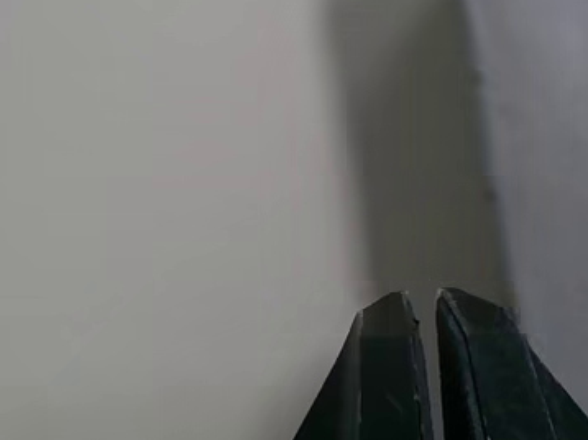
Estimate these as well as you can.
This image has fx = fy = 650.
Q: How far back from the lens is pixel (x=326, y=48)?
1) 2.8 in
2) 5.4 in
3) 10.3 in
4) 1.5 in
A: 2)
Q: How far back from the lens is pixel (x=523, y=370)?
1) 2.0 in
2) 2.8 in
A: 2)
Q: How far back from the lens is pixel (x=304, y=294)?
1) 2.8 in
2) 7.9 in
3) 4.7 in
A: 3)
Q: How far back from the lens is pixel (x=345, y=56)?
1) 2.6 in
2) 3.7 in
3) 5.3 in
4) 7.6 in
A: 3)
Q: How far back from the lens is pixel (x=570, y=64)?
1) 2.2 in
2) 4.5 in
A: 2)
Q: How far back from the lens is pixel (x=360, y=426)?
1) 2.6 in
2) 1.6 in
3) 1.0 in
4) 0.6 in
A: 1)
